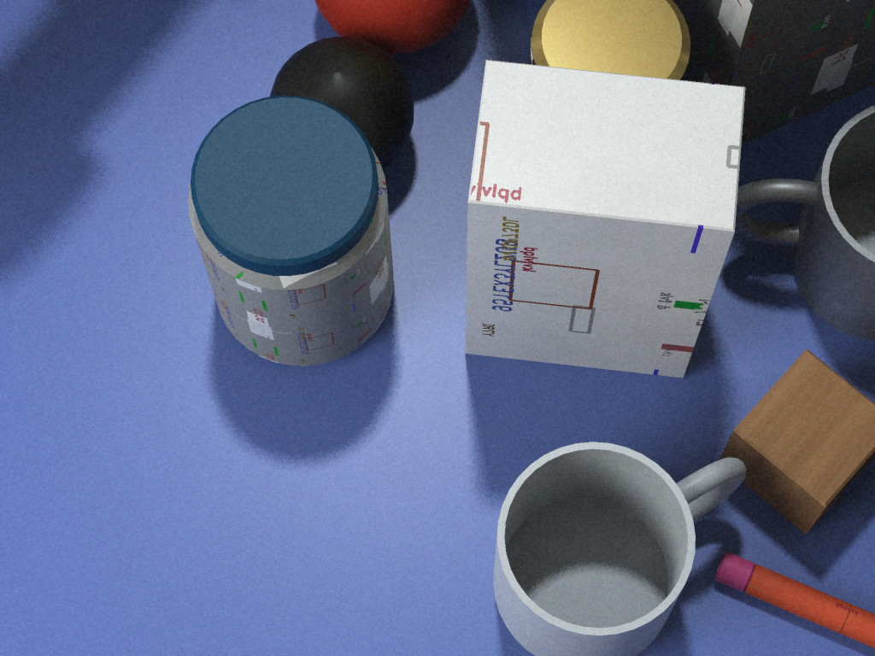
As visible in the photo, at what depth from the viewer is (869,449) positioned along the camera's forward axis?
0.808m

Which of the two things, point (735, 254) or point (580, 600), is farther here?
point (735, 254)

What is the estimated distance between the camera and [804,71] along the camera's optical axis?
86.3 centimetres

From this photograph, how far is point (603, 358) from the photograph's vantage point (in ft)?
2.819

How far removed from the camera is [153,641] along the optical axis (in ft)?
2.731

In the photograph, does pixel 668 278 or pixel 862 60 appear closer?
pixel 668 278

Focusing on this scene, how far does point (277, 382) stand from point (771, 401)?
0.222m

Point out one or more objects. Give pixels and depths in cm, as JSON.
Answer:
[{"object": "jar", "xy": [293, 229], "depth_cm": 76.7}, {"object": "box", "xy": [598, 215], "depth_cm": 71.4}]

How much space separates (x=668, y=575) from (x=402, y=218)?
0.682 feet

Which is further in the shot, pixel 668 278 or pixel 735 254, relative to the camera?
pixel 735 254

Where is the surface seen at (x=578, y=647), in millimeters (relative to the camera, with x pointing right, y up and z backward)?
(57, -129, -778)

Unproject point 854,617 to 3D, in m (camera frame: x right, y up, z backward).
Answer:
(0.178, -0.123, -0.820)

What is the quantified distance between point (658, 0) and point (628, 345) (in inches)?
5.89

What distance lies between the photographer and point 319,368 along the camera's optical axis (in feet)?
2.870

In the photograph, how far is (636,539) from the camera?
2.763ft

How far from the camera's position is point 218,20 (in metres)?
0.937

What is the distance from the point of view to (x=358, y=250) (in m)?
0.783

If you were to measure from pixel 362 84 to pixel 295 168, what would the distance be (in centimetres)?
9.1
